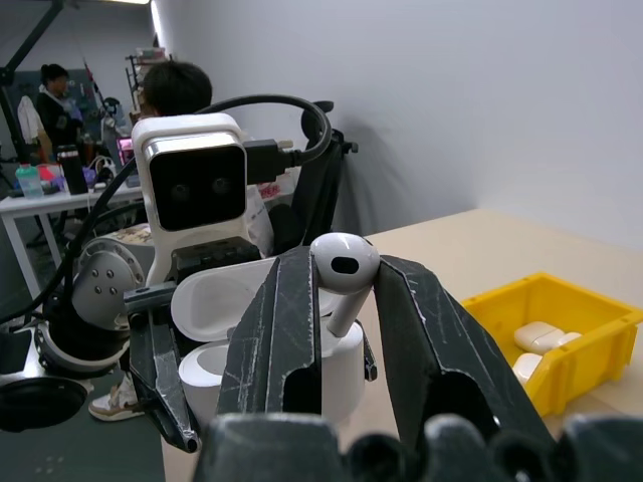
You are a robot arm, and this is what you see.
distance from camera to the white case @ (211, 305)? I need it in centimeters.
Roughly 13.0 centimeters.

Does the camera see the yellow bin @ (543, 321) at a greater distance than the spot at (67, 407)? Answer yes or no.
Yes.

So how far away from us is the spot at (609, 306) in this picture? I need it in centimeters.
Roughly 39.2 centimeters.

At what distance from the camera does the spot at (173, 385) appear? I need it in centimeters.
Roughly 12.3 centimeters.

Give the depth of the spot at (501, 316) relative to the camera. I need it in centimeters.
Roughly 43.2 centimeters.

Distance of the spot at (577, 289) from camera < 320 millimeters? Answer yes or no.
No.

